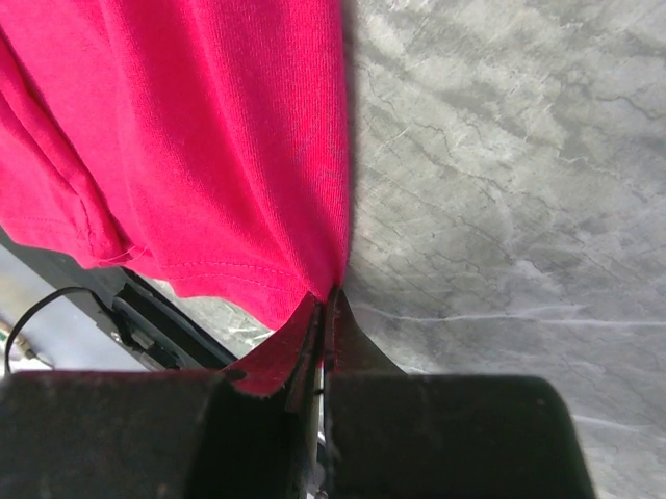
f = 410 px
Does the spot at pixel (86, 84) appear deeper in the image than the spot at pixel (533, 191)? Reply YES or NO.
YES

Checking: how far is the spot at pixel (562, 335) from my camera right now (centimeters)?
Approximately 11.2 cm.

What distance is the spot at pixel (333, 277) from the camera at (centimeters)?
Somewhere near 13.8 cm.

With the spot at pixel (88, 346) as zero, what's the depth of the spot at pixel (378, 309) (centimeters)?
Estimated -24.0 cm.

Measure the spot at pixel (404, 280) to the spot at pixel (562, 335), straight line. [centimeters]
Somewhere around 4.7 cm.

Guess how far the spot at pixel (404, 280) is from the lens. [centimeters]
Maybe 12.8 cm.

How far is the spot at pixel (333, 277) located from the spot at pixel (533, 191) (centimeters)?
It comes to 6.9 cm.

